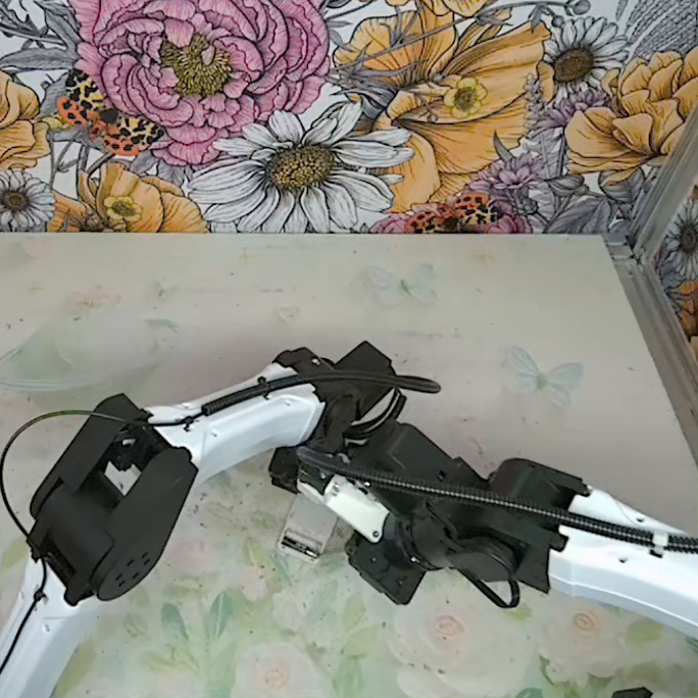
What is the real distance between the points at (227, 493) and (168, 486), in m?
0.434
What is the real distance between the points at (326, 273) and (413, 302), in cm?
14.1
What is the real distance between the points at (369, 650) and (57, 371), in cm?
54.9
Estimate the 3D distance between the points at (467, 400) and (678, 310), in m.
0.411
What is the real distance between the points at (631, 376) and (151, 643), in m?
0.735
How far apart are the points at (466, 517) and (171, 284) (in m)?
0.708
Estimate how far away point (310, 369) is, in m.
0.729
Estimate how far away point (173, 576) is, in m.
0.894
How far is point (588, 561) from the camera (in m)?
0.507
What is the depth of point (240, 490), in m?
0.964
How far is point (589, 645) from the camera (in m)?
0.848
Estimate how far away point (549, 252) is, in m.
1.255
